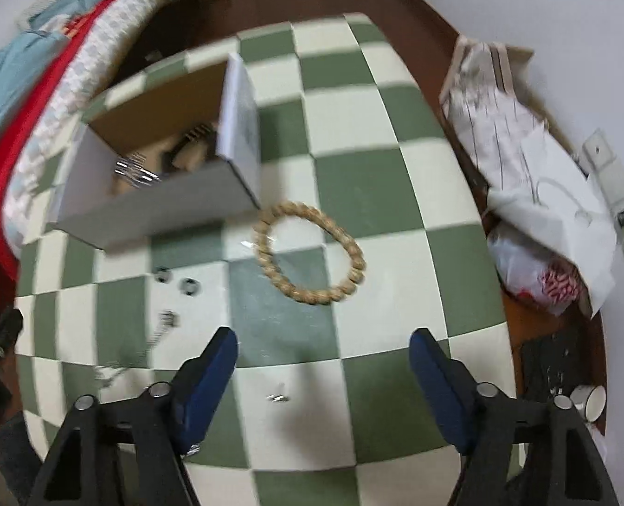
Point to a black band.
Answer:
(186,151)

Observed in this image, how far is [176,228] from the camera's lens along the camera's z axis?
8.71 inches

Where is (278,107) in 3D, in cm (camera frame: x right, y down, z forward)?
(-3.4, -14.2, 25.3)

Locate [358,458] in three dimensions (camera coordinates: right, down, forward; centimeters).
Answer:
(3.0, 14.0, 15.7)

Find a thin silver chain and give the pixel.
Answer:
(169, 319)

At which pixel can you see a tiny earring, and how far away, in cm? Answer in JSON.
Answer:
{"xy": [279, 399], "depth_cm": 17.6}

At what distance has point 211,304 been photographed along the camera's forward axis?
0.663ft

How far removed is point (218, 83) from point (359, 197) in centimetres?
16.3

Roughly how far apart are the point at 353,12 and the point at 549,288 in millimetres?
1418

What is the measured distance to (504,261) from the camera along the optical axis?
0.533 m

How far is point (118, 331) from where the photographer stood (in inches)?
8.07

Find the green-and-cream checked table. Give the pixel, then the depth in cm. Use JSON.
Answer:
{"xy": [370, 239], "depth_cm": 20.3}

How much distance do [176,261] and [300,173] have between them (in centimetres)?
12.4

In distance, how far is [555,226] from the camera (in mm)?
377

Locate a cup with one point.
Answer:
(588, 401)

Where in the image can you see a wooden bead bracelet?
(309,253)

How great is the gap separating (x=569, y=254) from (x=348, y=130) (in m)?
0.449

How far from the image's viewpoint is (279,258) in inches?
8.12

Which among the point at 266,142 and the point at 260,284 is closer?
the point at 260,284

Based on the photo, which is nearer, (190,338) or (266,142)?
(190,338)

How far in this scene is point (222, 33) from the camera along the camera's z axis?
1.084 m

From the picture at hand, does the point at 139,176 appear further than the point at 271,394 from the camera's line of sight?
Yes

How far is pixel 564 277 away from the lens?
1.277 feet
